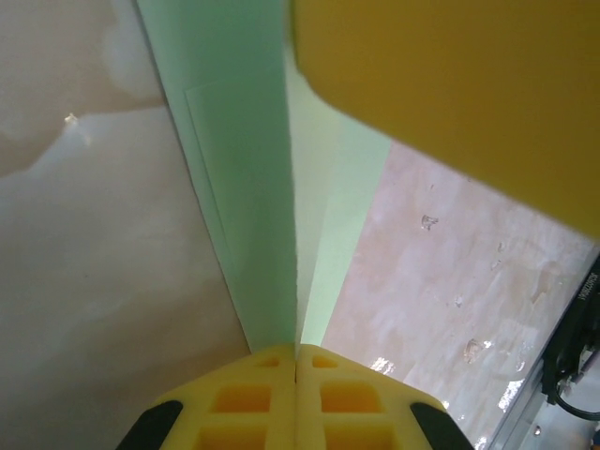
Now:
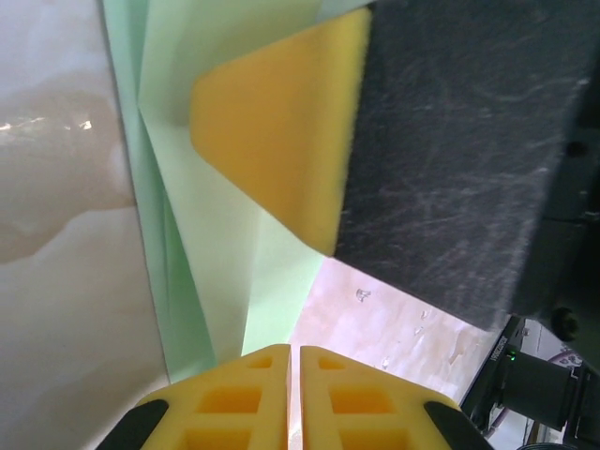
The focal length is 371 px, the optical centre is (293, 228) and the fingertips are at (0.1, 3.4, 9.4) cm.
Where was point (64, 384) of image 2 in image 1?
[95, 319]
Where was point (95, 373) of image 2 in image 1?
[129, 306]
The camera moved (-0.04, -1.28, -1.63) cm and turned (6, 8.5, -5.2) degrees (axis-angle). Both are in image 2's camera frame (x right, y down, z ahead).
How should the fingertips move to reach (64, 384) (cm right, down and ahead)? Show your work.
In image 1: (95, 319)
Lens distortion: small
Without the rotation = (95, 319) rotated by (-6, -8.5, 5.2) degrees = (-1, 349)
Disparity in x = -1 - 64 = -65 px
Pixels from centre = -1 - 293 = -294 px
Depth = (focal length × move right - pixels from centre × move ahead) / disparity = (371 × (-0.04) - (-294) × (-1.63)) / (-65) = (-14.84 - 479.22) / (-65) = -494.06 / (-65) = 7.6 cm
Right of the camera ≈ -4.8 cm
Down from the camera ≈ 3.3 cm
From the fingertips = (right, down, depth) - fingertips = (-4.8, 3.3, 7.6) - (0.1, 3.4, 9.4) = (-4.9, -0.1, -1.8) cm
Between the fingers? maybe
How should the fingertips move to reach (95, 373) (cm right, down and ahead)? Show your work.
In image 1: (129, 306)
Lens distortion: small
Without the rotation = (129, 306) rotated by (-6, -8.5, 5.2) degrees = (43, 336)
Disparity in x = 43 - 95 = -52 px
Pixels from centre = 43 - 293 = -250 px
Depth = (focal length × move right - pixels from centre × move ahead) / disparity = (371 × (-0.04) - (-250) × (-1.63)) / (-52) = (-14.84 - 407.5) / (-52) = -422.34 / (-52) = 8.1 cm
Right of the camera = (x - centre x) × depth / focal length = (95 - 293) × 8.1 / 371 = -4.3 cm
Down from the camera = (y - centre y) × depth / focal length = (373 - 228) × 8.1 / 371 = 3.2 cm
From the fingertips = (right, down, depth) - fingertips = (-4.3, 3.2, 8.1) - (0.1, 3.4, 9.4) = (-4.4, -0.2, -1.3) cm
Between the fingers? maybe
